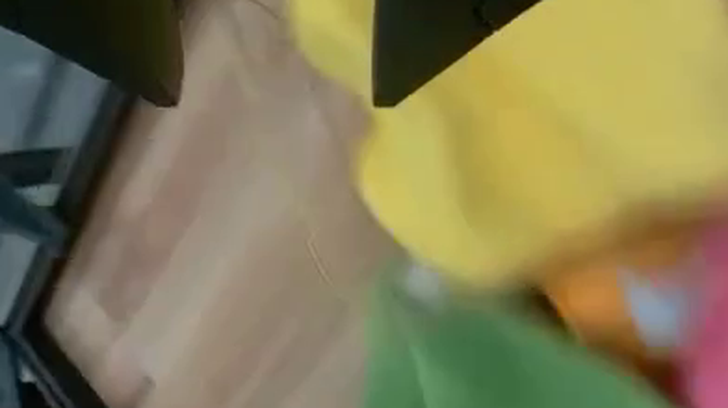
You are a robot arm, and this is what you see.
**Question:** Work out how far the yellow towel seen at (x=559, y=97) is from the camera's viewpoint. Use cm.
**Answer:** approximately 18.4 cm

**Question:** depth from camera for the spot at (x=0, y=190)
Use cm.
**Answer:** approximately 36.5 cm

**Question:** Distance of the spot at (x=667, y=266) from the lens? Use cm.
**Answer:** approximately 19.5 cm

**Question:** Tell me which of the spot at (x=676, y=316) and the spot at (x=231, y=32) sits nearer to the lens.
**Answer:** the spot at (x=676, y=316)

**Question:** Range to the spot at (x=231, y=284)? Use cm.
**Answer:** approximately 34.2 cm

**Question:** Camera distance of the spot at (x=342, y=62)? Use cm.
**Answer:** approximately 20.4 cm

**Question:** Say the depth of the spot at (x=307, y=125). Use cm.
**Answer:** approximately 30.2 cm

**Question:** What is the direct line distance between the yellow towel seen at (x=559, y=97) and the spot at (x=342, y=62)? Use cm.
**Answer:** approximately 7.1 cm

